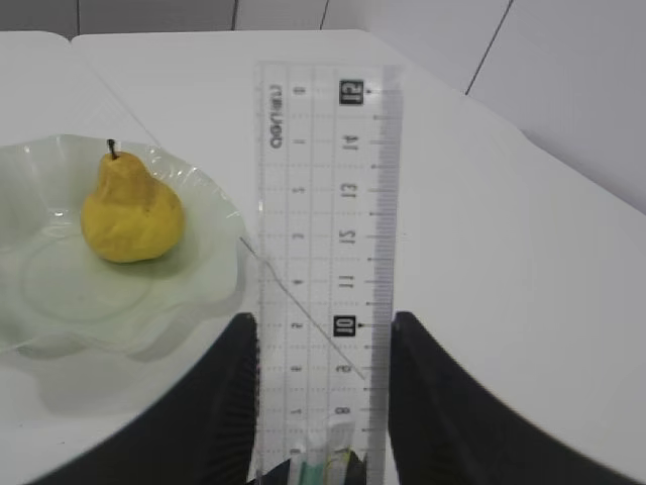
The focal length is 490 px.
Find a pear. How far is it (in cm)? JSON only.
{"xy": [133, 214], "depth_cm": 36.7}
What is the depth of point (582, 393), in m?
0.419
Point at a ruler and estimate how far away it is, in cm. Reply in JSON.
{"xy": [328, 120], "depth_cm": 10.5}
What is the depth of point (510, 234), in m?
0.582
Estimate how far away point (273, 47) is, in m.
0.842
